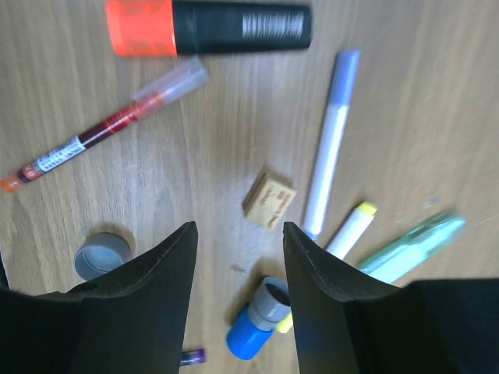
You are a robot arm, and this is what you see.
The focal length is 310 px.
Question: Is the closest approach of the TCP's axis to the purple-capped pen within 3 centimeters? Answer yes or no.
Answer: no

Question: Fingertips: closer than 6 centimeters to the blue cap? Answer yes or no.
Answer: no

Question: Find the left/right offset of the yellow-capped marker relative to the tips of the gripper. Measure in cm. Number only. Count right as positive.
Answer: +7.7

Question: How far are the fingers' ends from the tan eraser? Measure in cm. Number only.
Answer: 6.1

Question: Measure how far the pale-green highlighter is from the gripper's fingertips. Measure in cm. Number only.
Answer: 14.6

